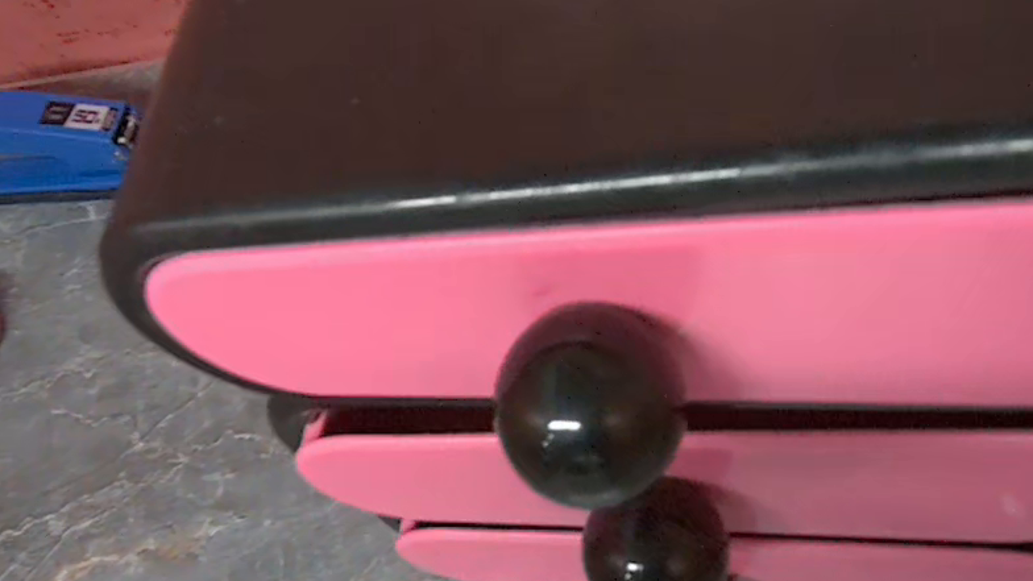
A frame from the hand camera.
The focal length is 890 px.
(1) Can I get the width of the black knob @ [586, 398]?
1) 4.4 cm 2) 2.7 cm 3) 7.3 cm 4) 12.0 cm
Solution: 2)
